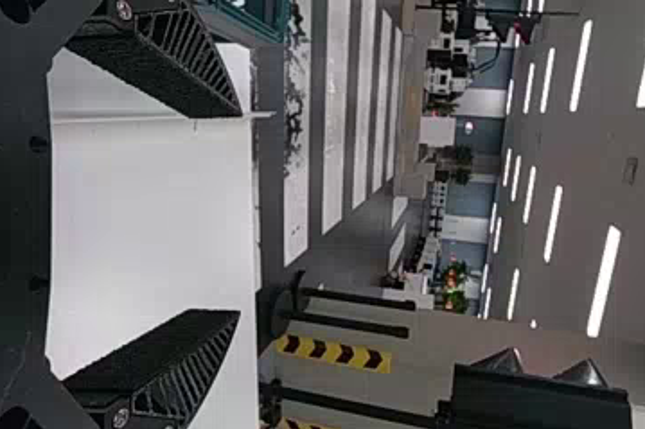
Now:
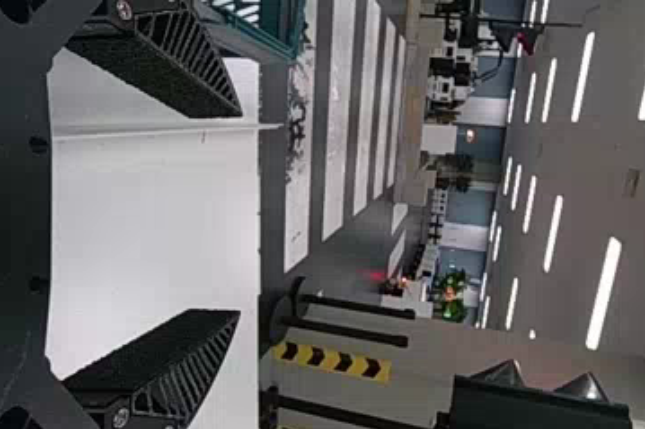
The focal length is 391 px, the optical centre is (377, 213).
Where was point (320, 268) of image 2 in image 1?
[320, 261]
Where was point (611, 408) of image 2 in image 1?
[611, 393]
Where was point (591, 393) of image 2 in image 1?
[591, 379]
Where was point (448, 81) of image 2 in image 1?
[445, 73]
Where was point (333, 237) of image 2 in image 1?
[333, 231]
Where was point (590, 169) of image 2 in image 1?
[589, 158]
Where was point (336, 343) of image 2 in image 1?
[338, 336]
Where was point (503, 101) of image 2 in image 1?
[502, 92]
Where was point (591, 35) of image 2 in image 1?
[589, 23]
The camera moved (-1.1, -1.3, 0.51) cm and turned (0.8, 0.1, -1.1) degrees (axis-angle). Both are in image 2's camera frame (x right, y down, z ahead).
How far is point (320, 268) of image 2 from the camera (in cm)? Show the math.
Match in image 1: (320, 261)
Lens distortion: small
Corrected for the turn = (320, 261) rotated by (-0.8, -0.1, 1.1) degrees = (318, 265)
Parallax in y = 265 - 268 = -3 px, too small to triangulate
Estimated depth ≈ 340.0 cm
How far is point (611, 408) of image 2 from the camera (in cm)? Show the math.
Match in image 1: (611, 393)
Lens distortion: small
Corrected for the turn = (611, 393) rotated by (-0.8, -0.1, 1.1) degrees = (608, 404)
Parallax in y = 404 - 408 = -4 px, too small to triangulate
Estimated depth ≈ 157.9 cm
